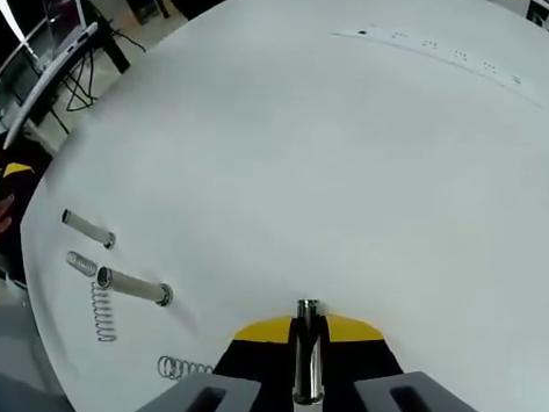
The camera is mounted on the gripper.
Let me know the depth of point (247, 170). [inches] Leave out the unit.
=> 7.4
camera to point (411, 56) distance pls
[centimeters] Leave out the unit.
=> 21.2
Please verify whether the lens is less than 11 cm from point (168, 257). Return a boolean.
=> False
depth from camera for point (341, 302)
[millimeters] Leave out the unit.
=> 127
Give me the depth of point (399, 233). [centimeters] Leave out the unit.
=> 13.5
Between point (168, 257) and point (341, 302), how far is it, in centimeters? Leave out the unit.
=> 12.6
